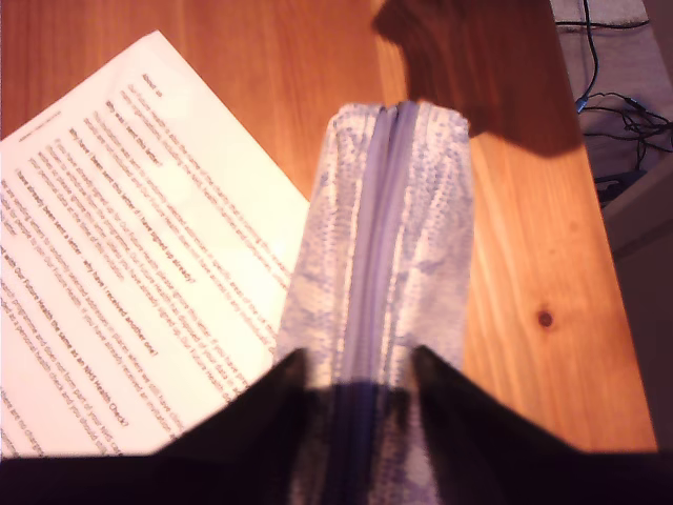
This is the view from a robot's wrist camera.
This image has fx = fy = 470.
Prompt: How far into the scene is the spot at (120, 244), counting from the camera (centimeters)?
Response: roughly 21.3 cm

Prompt: From the camera, how far is the spot at (317, 119) (centimeters)?
Response: roughly 22.4 cm

Prompt: depth of the spot at (197, 39)
[centimeters]
Response: roughly 23.3 cm

